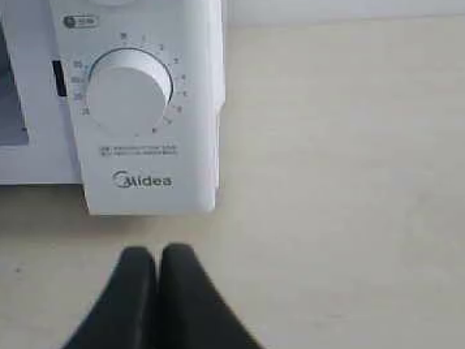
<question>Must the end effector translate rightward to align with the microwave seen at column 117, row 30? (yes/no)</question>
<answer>no</answer>
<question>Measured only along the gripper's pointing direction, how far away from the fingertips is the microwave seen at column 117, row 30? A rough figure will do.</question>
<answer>0.23 m</answer>
